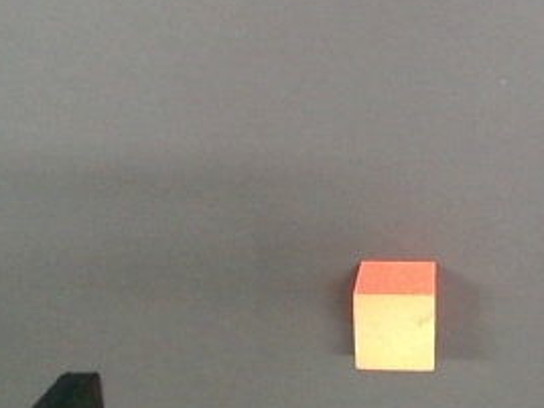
Question: Before I do anything, I need to know how wide the orange block is.
Answer: 6.1 cm

Question: Guess how far the orange block is from the lens.
Answer: 58.5 cm

